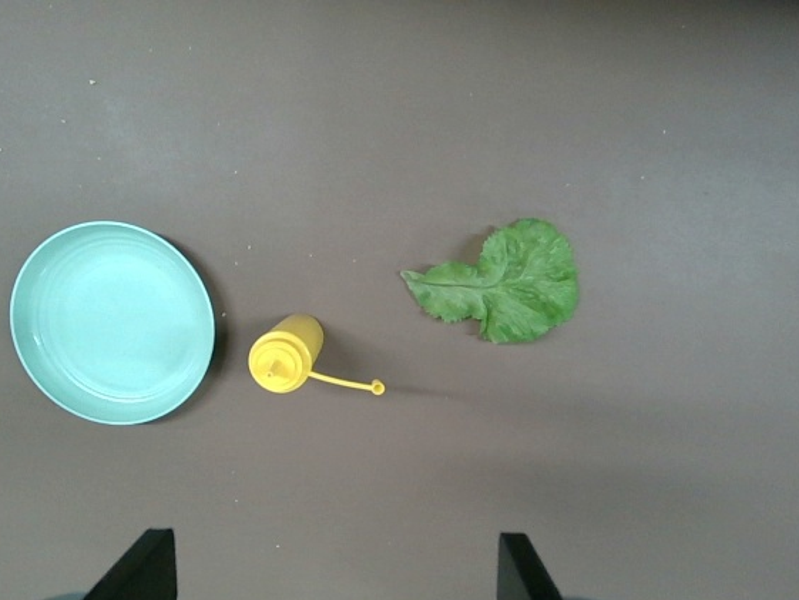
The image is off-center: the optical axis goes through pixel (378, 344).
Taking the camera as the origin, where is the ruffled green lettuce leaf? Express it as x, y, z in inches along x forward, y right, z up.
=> (20.8, 4.8, 2.3)
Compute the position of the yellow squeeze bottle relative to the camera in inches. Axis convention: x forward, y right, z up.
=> (16.0, -2.7, -0.2)
